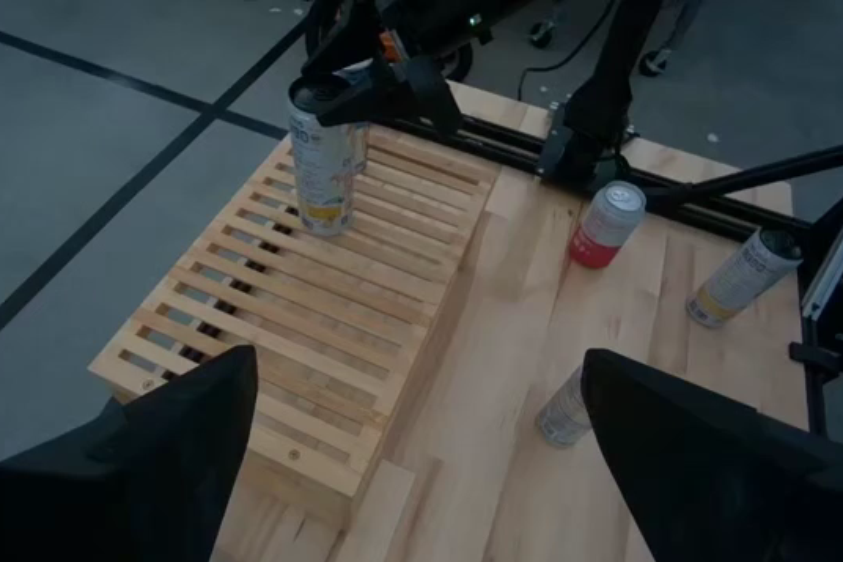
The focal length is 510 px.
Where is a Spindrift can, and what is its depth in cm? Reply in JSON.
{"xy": [324, 144], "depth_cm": 43.4}
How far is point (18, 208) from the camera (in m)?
1.774
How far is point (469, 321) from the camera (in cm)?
68.3
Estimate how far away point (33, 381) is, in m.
1.424
